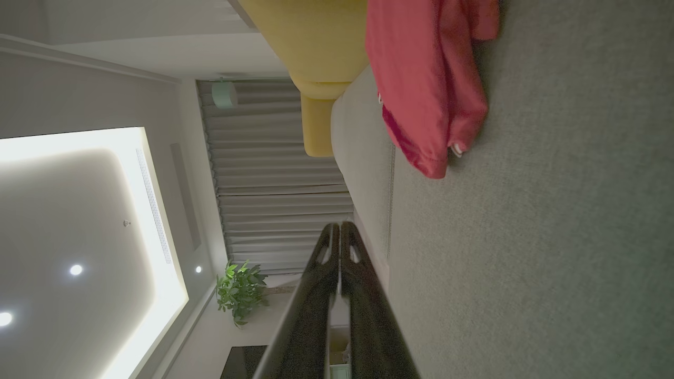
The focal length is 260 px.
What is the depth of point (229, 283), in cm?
343.7
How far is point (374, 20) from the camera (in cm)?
23.5
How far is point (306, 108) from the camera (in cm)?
268.7
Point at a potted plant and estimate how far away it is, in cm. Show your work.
Pixel: (239, 286)
Edge pixels: (218, 309), (261, 274)
Apparent span = sqrt((261 - 218)^2 + (309 - 274)^2) = 55 px
True span ≈ 73.3 cm
Depth = focal length * true span / apparent span = 260 * 73.3 / 55 = 346.5 cm
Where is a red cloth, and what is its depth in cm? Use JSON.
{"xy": [422, 33], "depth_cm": 16.4}
